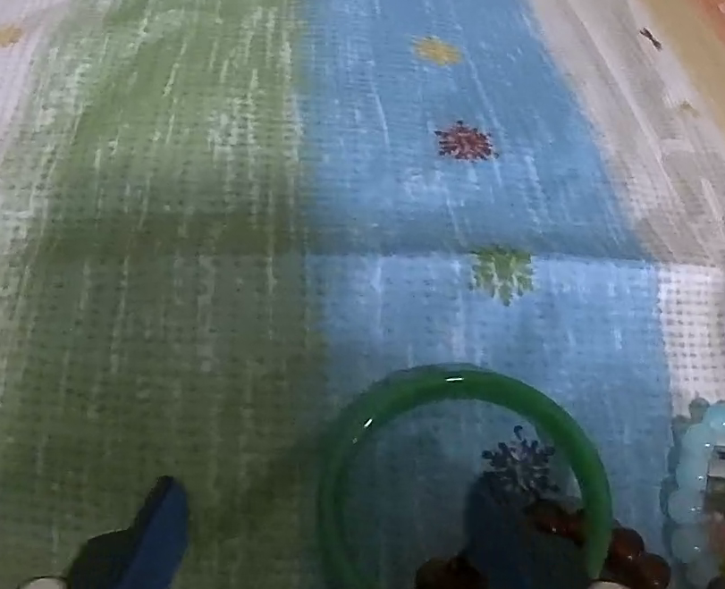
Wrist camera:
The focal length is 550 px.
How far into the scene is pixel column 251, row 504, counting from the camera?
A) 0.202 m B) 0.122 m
B
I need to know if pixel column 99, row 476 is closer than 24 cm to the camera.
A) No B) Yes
B
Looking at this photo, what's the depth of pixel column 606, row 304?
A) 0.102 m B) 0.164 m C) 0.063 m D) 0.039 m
B
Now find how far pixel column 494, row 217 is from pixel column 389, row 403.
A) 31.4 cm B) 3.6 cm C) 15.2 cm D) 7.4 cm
D
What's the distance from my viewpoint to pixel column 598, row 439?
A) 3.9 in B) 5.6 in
B
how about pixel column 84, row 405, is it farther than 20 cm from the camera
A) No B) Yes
A
